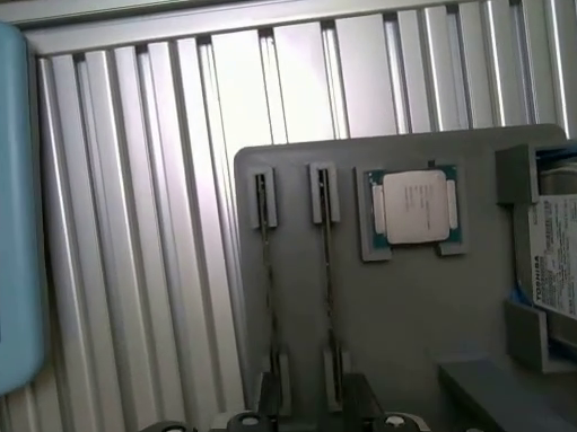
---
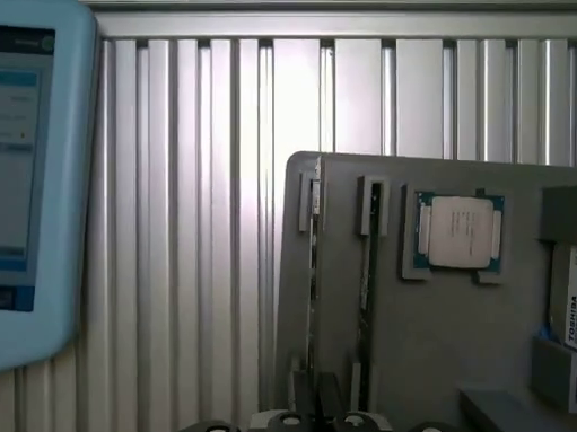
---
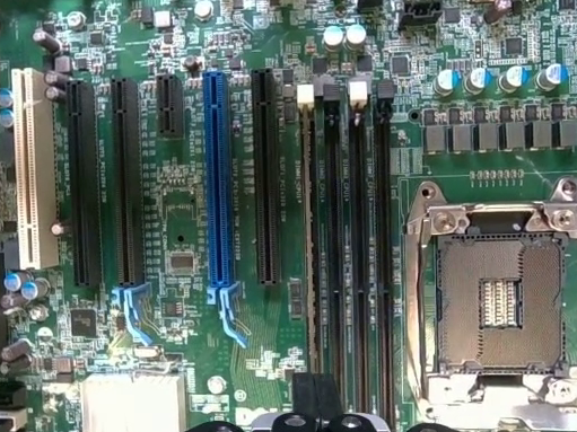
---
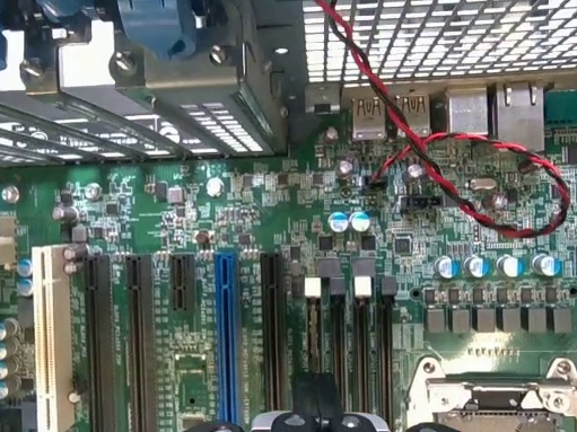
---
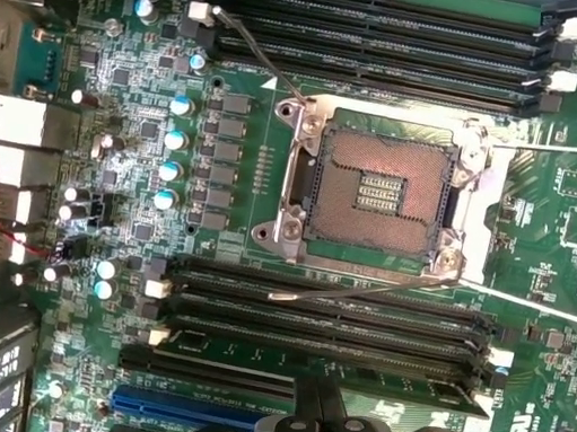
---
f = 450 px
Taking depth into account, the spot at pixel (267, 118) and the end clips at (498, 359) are 14.3 cm apart.
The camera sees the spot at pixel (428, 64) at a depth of 19.2 cm.
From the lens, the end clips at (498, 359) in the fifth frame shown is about 18.7 cm away.
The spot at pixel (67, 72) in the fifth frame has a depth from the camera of 19.8 cm.
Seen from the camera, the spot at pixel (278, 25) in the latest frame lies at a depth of 19.2 cm.
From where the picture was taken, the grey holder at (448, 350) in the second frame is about 27.8 cm away.
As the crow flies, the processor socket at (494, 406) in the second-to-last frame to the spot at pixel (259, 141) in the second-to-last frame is 15.3 cm.
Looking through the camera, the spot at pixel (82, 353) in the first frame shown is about 28.5 cm away.
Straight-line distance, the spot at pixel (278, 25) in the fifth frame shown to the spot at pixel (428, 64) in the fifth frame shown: 6.7 cm.
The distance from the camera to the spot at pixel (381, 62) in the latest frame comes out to 19.2 cm.
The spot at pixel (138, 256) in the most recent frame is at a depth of 20.4 cm.
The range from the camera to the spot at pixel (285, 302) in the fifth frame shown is 20.2 cm.
